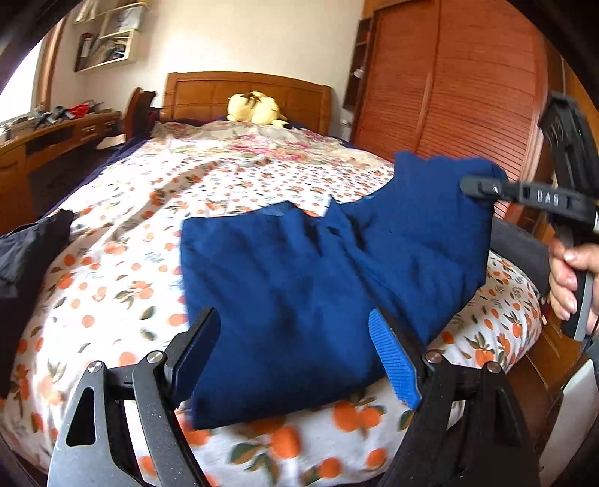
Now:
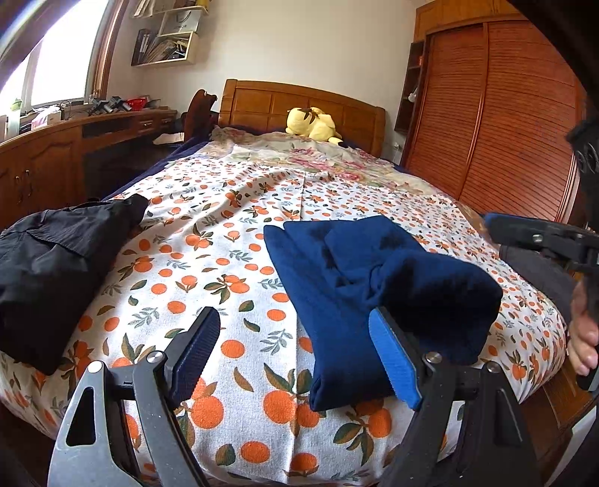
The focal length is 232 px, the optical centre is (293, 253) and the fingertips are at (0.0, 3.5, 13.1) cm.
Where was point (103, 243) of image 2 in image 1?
[29, 266]
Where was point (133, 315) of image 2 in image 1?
[55, 334]
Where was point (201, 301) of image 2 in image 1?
[109, 312]
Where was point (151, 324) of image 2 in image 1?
[68, 340]
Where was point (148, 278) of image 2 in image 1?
[68, 295]
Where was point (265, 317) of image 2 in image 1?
[166, 323]
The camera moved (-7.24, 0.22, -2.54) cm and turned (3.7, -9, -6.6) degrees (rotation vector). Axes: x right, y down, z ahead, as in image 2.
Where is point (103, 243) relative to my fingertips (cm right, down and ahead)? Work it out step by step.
Same point in image 1: (29, 266)
Lens distortion: too large to triangulate
Depth by eye ≈ 21.4 cm
Right of the camera ≈ -23.4 cm
Down from the camera ≈ -1.2 cm
Offset = (right, down, depth) - fingertips = (-23.4, -1.2, 21.4) - (0.0, 3.5, 13.1) = (-23.4, -4.7, 8.3) cm
Between the fingers? no
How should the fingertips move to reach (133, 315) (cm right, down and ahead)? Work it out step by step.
Same point in image 1: (55, 334)
Lens distortion: too large to triangulate
Depth by eye ≈ 18.6 cm
Right of the camera ≈ -16.0 cm
Down from the camera ≈ 6.2 cm
Offset = (right, down, depth) - fingertips = (-16.0, 6.2, 18.6) - (0.0, 3.5, 13.1) = (-16.0, 2.7, 5.5) cm
Between the fingers? no
